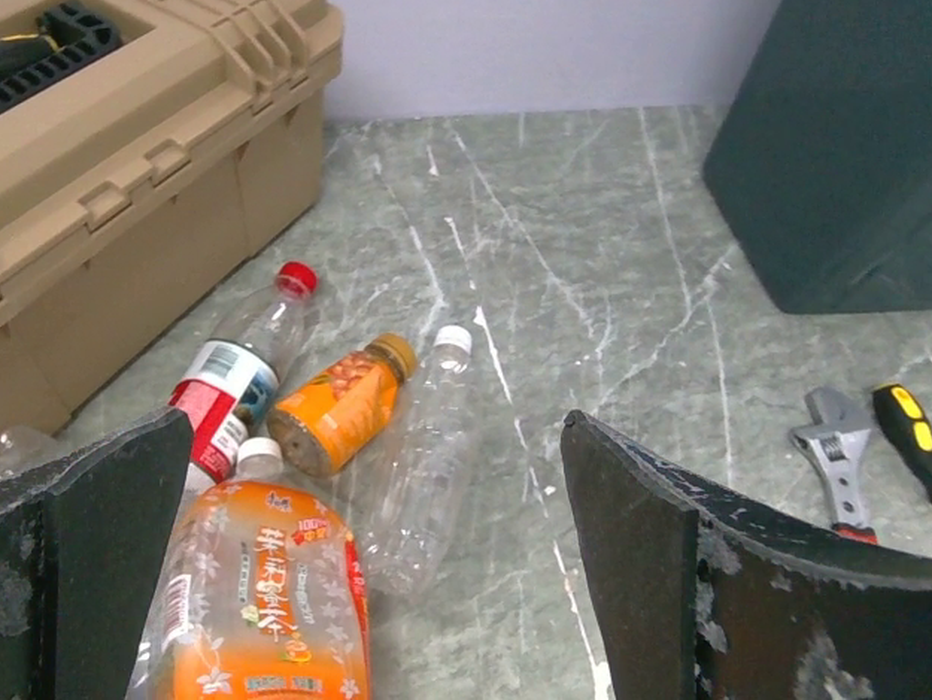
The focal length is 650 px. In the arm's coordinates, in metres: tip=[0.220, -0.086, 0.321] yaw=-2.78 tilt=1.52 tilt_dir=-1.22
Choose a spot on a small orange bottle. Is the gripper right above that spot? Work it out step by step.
Small orange bottle: at (330, 417)
Spot straight below the gripper: (345, 642)
Gap right in the image ≈ -0.018 m
Gap up in the image ≈ 0.142 m
Image right, in the arm's axes = (cos(yaw), sin(yaw)) = (cos(-2.78), sin(-2.78)) = (-0.935, -0.354)
Image up, in the arm's axes = (-sin(yaw), cos(yaw)) = (0.354, -0.935)
Move = gap right × image right + gap up × image up = -0.018 × (-0.935, -0.354) + 0.142 × (0.354, -0.935) = (0.067, -0.126) m
Target = tip + move = (0.220, -0.086) + (0.067, -0.126) = (0.287, -0.212) m
Distance to move = √(0.067² + (-0.126)²) = 0.143 m
Lined up (within 0.02 m)? 0.143 ≥ 0.02, so no
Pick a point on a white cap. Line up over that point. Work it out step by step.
White cap: at (452, 335)
Spot straight below the gripper: (345, 642)
Gap right in the image ≈ 0.074 m
Gap up in the image ≈ 0.241 m
Image right, in the arm's axes = (cos(yaw), sin(yaw)) = (cos(-2.78), sin(-2.78)) = (-0.935, -0.354)
Image up, in the arm's axes = (-sin(yaw), cos(yaw)) = (0.354, -0.935)
Move = gap right × image right + gap up × image up = 0.074 × (-0.935, -0.354) + 0.241 × (0.354, -0.935) = (0.016, -0.252) m
Target = tip + move = (0.220, -0.086) + (0.016, -0.252) = (0.236, -0.338) m
Distance to move = √(0.016² + (-0.252)²) = 0.253 m
Lined up to begin with (within 0.02 m)? 0.253 ≥ 0.02, so no
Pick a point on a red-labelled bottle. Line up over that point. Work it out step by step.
Red-labelled bottle: at (224, 393)
Spot straight below the gripper: (345, 642)
Gap right in the image ≈ -0.090 m
Gap up in the image ≈ 0.157 m
Image right, in the arm's axes = (cos(yaw), sin(yaw)) = (cos(-2.78), sin(-2.78)) = (-0.935, -0.354)
Image up, in the arm's axes = (-sin(yaw), cos(yaw)) = (0.354, -0.935)
Move = gap right × image right + gap up × image up = -0.090 × (-0.935, -0.354) + 0.157 × (0.354, -0.935) = (0.140, -0.115) m
Target = tip + move = (0.220, -0.086) + (0.140, -0.115) = (0.360, -0.201) m
Distance to move = √(0.140² + (-0.115)²) = 0.181 m
Lined up to begin with (within 0.02 m)? 0.181 ≥ 0.02, so no
